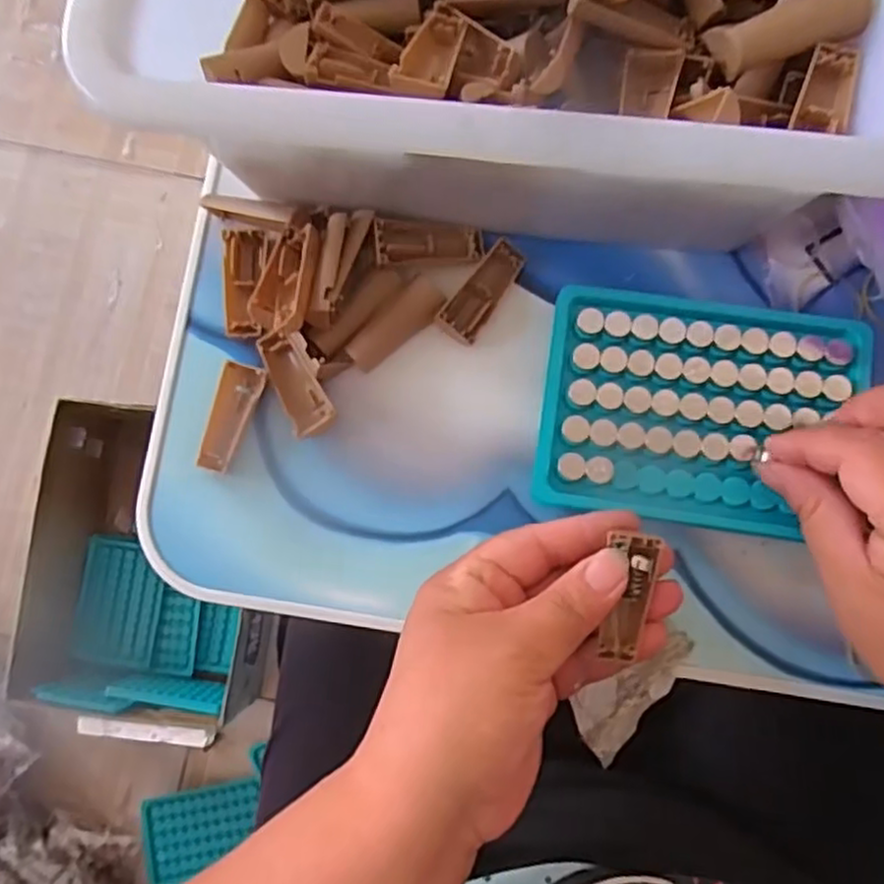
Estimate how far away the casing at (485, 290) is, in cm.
31.9
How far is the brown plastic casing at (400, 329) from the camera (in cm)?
32.0
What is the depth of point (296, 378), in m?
0.309
